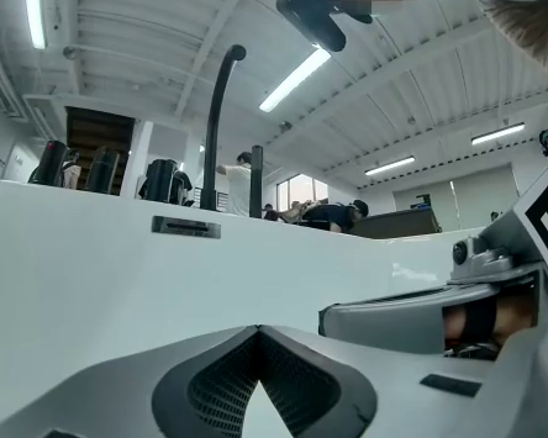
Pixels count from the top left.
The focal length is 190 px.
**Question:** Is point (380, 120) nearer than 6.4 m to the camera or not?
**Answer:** yes

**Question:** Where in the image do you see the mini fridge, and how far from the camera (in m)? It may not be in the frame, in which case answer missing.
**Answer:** missing

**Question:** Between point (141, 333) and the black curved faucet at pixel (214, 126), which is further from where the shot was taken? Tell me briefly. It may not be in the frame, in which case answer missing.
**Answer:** The more distant is the black curved faucet at pixel (214, 126).

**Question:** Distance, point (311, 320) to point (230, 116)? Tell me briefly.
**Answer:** They're about 3.4 m apart.

